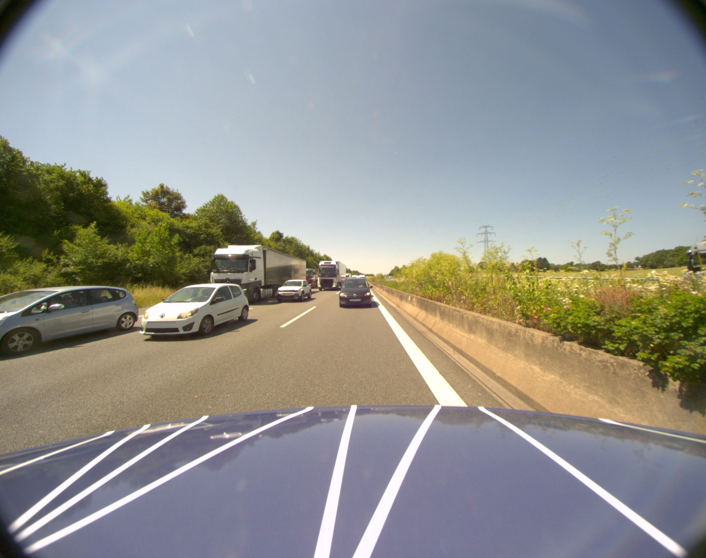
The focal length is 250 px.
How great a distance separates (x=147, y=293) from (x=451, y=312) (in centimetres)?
2027

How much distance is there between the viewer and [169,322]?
6495mm

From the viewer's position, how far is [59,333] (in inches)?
247

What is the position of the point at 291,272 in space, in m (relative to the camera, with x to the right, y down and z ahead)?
(-6.23, -0.90, 24.63)

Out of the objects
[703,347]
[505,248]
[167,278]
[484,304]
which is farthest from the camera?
[167,278]

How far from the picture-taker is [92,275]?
16.6 meters

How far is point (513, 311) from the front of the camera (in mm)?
3547

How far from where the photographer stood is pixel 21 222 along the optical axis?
58.7 ft

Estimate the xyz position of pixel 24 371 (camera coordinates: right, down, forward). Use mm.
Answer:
(-6472, 1753, 4869)

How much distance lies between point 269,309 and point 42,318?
8696 mm

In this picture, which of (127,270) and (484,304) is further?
(127,270)

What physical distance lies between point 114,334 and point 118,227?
78.9ft

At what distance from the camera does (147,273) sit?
69.5 ft

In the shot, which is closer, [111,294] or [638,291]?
[638,291]

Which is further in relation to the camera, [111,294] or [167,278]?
[167,278]

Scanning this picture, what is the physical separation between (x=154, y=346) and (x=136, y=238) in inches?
916

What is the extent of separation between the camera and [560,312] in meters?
3.25

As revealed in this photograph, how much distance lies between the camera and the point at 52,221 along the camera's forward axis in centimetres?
1888

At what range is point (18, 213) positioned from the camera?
1695 centimetres

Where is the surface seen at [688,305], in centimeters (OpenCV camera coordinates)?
(276, 20, 204)

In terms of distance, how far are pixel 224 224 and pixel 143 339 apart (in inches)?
1508

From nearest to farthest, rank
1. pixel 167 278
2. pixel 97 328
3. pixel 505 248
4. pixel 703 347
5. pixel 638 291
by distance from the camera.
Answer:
pixel 703 347 < pixel 638 291 < pixel 505 248 < pixel 97 328 < pixel 167 278

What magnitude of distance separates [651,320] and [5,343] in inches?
412
